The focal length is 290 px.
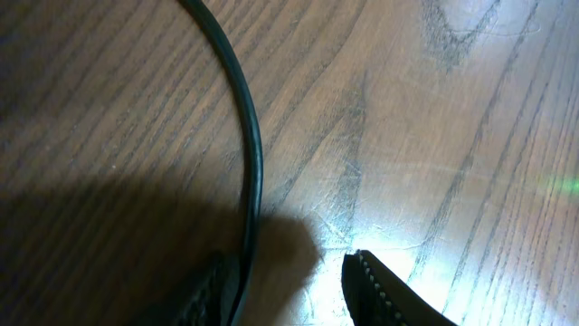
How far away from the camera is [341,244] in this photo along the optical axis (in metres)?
0.113

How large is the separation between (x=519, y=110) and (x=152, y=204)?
177 millimetres

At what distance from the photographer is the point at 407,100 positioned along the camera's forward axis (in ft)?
0.422

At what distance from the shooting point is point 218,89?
10.3 cm

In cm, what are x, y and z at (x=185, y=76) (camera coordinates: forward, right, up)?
(10.0, -3.6, 3.0)

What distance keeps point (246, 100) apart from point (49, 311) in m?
0.087

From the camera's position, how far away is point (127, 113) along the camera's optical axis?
93mm

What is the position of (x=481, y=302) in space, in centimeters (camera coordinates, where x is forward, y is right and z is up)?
(13.2, 8.7, -6.3)

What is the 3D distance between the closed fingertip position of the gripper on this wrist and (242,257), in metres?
0.017

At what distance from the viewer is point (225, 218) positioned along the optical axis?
0.100m

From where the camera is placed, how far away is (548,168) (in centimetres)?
15.4

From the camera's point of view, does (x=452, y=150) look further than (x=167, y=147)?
Yes

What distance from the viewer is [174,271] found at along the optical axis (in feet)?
0.308

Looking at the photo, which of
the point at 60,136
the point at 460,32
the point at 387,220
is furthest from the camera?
the point at 460,32

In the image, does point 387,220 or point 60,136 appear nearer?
point 60,136

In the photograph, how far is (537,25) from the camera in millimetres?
161

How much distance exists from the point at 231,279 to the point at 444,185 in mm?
99

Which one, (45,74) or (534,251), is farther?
(534,251)

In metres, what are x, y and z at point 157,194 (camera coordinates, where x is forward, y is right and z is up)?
(0.094, -0.043, -0.010)

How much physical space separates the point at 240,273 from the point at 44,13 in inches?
4.00

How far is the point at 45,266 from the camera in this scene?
0.083 meters

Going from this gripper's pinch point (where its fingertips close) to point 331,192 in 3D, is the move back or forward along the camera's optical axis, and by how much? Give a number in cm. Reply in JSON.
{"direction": "forward", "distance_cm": 1.8}

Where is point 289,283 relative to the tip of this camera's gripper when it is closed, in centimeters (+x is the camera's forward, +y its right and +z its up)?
(1.0, 0.0, -0.9)

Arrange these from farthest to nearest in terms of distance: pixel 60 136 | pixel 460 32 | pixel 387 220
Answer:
pixel 460 32 > pixel 387 220 > pixel 60 136

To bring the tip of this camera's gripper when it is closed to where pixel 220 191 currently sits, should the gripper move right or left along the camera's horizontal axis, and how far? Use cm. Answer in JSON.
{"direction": "left", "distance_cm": 2.3}

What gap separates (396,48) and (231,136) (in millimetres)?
83

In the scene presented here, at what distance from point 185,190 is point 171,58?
0.147 feet
